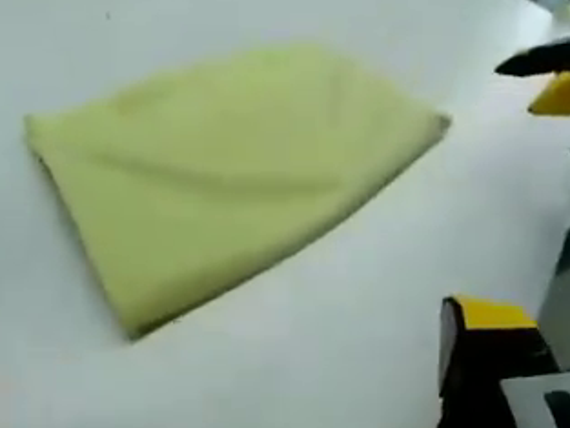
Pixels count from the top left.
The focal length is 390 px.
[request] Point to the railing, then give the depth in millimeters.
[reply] No railing in view, so I can't say.
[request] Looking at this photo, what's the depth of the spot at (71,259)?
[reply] The depth is 211 mm.
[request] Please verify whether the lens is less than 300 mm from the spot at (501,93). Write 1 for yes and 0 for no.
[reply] 0
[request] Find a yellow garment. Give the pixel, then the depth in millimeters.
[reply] (230,172), 288 mm
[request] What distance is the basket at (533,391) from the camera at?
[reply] I can't find the basket in this picture.
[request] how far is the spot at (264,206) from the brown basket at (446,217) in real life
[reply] I can't see the brown basket here.
